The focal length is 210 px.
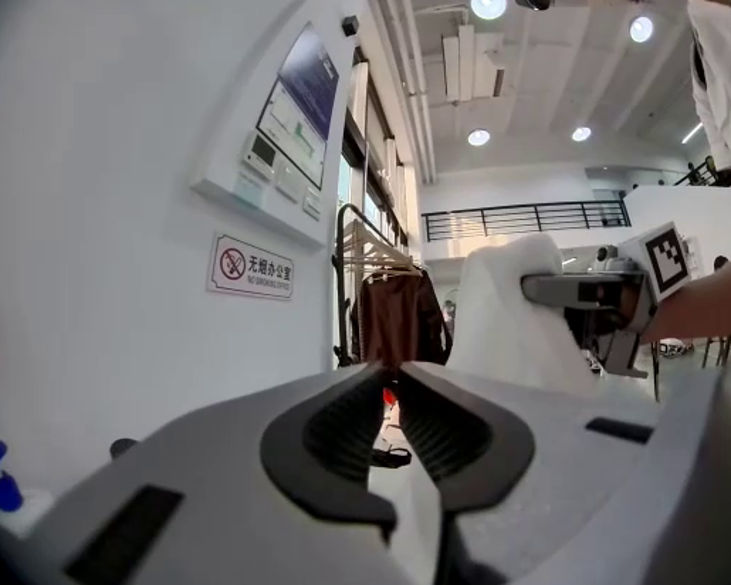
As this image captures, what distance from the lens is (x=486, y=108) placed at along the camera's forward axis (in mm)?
3308

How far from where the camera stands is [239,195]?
37.0 centimetres

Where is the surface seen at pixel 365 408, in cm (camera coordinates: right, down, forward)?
(-0.1, 5.2, 9.3)

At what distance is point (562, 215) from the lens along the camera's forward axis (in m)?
4.147

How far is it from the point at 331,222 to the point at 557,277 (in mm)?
704

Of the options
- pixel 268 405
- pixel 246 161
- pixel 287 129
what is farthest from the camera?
pixel 287 129

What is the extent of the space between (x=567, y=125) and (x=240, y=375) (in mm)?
7357

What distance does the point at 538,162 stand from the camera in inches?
166.28

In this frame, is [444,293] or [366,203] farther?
[444,293]

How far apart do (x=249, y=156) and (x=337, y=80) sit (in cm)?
77.3

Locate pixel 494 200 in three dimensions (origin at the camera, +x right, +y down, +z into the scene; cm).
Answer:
(352.2, -244.0, 486.6)

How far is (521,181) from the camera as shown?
14.881 ft

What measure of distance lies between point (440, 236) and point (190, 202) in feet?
19.221

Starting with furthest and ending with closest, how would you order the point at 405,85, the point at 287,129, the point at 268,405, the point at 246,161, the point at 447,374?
the point at 405,85 → the point at 287,129 → the point at 246,161 → the point at 447,374 → the point at 268,405

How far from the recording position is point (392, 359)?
1309 mm

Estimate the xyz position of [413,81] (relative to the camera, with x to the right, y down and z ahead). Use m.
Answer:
(0.774, -3.686, 2.624)

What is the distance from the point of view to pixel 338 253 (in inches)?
28.77

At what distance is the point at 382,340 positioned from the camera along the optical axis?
53.10 inches

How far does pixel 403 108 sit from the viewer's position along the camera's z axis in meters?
3.075

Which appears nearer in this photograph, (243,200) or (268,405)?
(268,405)

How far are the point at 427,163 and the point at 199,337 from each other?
19.757ft

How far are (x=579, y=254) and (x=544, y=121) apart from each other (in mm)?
3787

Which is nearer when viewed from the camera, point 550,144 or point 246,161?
point 246,161
